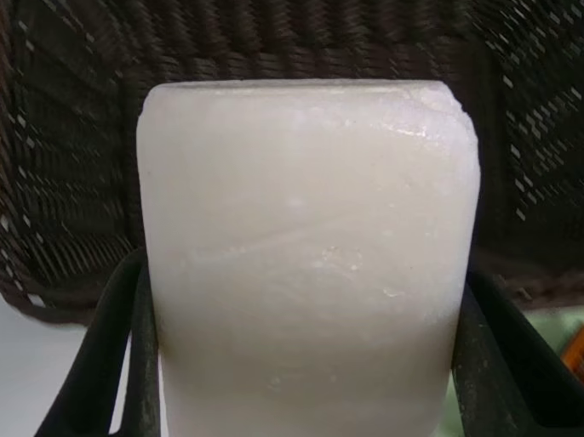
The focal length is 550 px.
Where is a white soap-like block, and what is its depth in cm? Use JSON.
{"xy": [312, 175], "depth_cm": 10.1}
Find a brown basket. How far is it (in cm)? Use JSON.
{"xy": [546, 48], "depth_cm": 28.8}
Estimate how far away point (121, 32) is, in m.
0.327
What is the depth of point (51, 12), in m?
0.283
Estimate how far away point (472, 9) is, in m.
0.318
